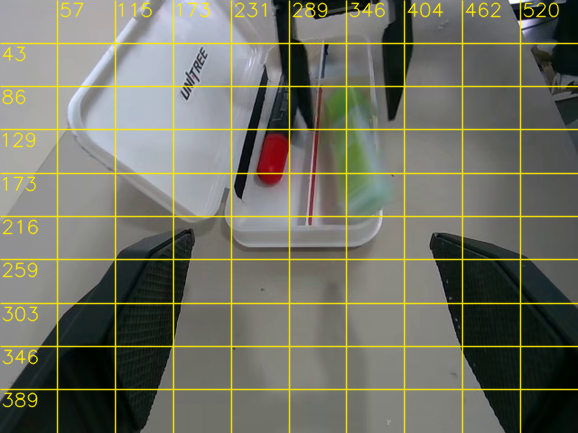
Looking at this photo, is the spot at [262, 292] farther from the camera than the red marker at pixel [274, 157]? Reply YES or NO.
NO.
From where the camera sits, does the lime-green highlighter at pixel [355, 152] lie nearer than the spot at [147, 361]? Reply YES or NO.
NO.
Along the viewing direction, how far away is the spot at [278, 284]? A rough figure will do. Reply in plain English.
The spot at [278, 284] appears at a camera distance of 183 millimetres.
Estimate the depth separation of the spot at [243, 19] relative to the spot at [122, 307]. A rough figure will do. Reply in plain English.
In this image, the spot at [243, 19] is behind the spot at [122, 307] by roughly 225 millimetres.
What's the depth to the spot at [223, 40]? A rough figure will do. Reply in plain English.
The camera's distance to the spot at [223, 40] comes out to 266 millimetres.
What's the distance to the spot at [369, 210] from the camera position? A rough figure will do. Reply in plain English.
The distance from the camera to the spot at [369, 210] is 178 millimetres.
